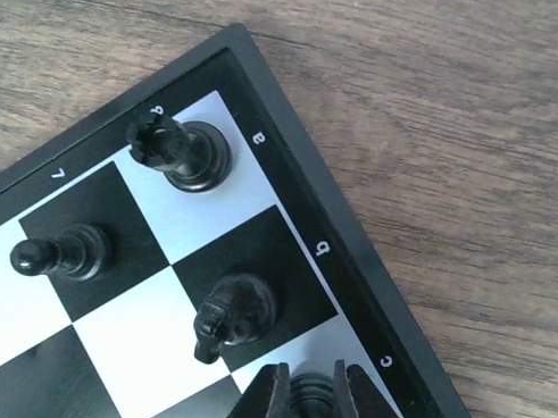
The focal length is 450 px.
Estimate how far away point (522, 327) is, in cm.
12.1
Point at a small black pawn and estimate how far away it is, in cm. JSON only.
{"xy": [76, 256], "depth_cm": 10.6}
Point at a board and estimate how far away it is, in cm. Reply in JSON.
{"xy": [80, 398], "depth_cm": 11.7}
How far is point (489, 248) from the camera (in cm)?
12.2
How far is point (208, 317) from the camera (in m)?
0.082
